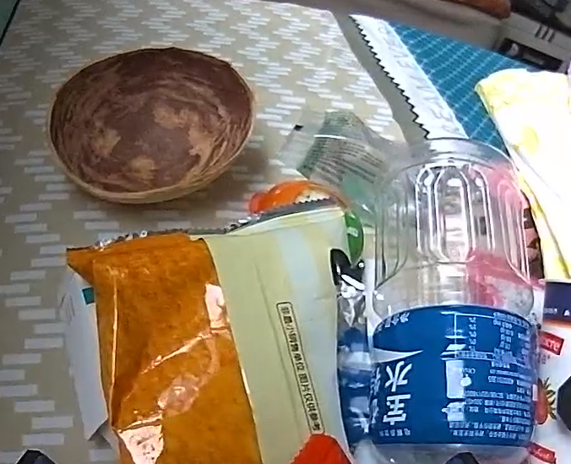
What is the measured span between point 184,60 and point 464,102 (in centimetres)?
24.2

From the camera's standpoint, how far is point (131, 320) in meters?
0.155

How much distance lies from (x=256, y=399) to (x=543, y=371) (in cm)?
10.3

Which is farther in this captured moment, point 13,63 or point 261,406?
point 13,63

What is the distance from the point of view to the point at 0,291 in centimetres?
19.9

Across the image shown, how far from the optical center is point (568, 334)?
15.9 centimetres

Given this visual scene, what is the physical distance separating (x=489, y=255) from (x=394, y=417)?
68mm

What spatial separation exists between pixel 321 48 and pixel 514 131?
204 mm

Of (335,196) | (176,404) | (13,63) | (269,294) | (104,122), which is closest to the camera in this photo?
(176,404)

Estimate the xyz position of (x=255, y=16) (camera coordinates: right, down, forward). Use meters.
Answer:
(-0.022, -0.184, 0.416)

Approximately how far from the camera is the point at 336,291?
0.183 m

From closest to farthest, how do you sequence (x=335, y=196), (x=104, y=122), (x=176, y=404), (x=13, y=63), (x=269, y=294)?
(x=176, y=404), (x=269, y=294), (x=335, y=196), (x=104, y=122), (x=13, y=63)

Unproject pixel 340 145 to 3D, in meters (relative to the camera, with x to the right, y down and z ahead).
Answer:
(0.030, -0.048, 0.282)

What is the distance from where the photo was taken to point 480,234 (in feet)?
0.600

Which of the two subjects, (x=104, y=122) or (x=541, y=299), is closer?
(x=541, y=299)

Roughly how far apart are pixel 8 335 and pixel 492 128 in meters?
0.368

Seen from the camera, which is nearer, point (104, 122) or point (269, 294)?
point (269, 294)

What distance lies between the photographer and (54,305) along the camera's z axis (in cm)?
20.1

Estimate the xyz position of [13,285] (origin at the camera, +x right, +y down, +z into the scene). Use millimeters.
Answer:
(-117, 20, 203)

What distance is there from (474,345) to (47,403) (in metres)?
0.154

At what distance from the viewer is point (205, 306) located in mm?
161

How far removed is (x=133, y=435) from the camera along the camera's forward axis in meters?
0.139

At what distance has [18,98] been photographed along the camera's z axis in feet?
0.938
